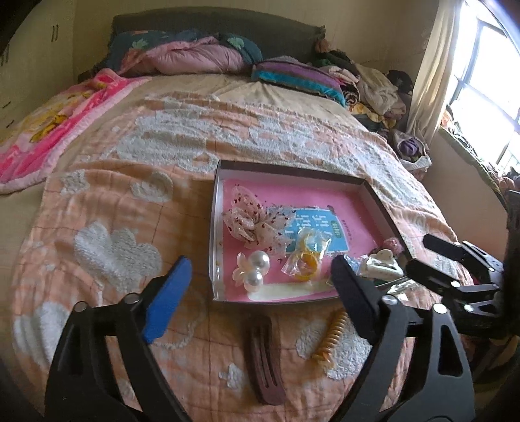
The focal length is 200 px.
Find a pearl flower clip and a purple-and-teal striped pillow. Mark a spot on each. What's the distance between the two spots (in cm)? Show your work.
Pearl flower clip: at (252, 271), depth ≈ 19.8 cm
Purple-and-teal striped pillow: at (299, 76), depth ≈ 96.7 cm
Offset across the image ≈ 85.9 cm
Depth offset = 96.7 - 19.8 = 76.9 cm
Straight-line distance = √(offset across the image² + depth offset²) = √(85.9² + 76.9²) = 115.3 cm
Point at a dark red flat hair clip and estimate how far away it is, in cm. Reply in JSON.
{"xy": [265, 357], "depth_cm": 16.4}
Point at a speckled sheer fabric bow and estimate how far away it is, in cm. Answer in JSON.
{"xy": [253, 221], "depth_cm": 25.2}
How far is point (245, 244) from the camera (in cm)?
23.2
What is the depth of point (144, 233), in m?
0.230
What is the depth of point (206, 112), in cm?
49.8
